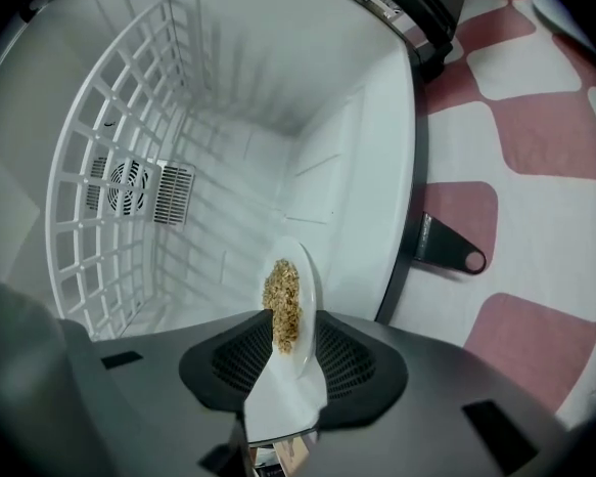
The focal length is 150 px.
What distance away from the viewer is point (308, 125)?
0.688 feet

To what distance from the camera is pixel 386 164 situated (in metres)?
0.086

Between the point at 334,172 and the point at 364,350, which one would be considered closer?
the point at 364,350

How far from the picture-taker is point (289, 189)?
23.0 cm

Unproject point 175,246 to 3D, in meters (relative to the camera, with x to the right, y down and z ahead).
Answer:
(-0.192, 0.012, 0.204)

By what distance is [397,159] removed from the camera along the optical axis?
7.9 cm

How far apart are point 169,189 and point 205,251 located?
0.112m

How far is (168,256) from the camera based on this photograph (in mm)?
201

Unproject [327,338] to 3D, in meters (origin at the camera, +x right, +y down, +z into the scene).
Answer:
(0.020, 0.067, 0.093)

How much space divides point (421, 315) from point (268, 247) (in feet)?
0.733

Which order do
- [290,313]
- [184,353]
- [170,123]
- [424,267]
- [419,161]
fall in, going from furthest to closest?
[170,123]
[290,313]
[424,267]
[419,161]
[184,353]

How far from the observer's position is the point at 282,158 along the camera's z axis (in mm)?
241

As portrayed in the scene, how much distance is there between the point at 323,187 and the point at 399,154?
7.8 cm

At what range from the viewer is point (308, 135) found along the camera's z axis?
204 mm

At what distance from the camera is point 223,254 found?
0.768 ft

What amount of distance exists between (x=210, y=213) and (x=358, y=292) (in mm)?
227

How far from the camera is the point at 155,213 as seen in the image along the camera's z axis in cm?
18.4

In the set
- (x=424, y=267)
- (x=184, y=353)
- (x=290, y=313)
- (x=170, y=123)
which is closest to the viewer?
(x=184, y=353)

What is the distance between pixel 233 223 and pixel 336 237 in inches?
6.93

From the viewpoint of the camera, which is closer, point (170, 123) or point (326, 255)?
point (326, 255)

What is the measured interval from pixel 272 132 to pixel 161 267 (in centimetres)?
28.8

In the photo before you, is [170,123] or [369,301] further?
[170,123]

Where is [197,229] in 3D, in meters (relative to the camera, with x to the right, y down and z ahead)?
(-0.155, -0.014, 0.215)
